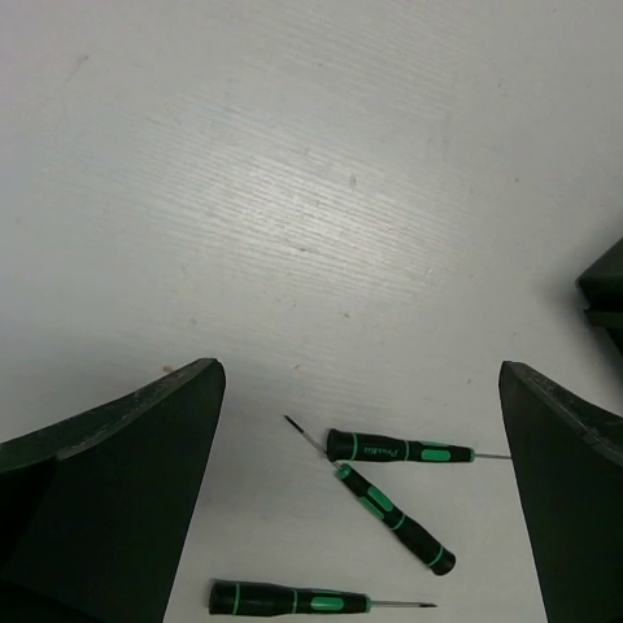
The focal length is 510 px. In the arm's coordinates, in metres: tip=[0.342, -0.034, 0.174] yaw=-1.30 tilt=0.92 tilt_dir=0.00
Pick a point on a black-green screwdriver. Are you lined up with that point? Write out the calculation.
Black-green screwdriver: at (232, 597)
Where the gripper would land if lowered vertically: (280, 342)
Offset right in the image ≈ -0.028 m
Offset up in the image ≈ -0.145 m
Image right, in the arm's axes = (cos(yaw), sin(yaw)) = (cos(-1.30), sin(-1.30)) = (0.267, -0.964)
Image up, in the arm's axes = (-sin(yaw), cos(yaw)) = (0.964, 0.267)
Move = offset right · image right + offset up · image up = -0.028 · (0.267, -0.964) + (-0.145) · (0.964, 0.267) = (-0.147, -0.012) m
Target = tip + move = (0.342, -0.034) + (-0.147, -0.012) = (0.195, -0.046) m
Distance to move = √((-0.147)² + (-0.012)²) = 0.147 m
Lined up (within 0.02 m)? 0.147 ≥ 0.02, so no
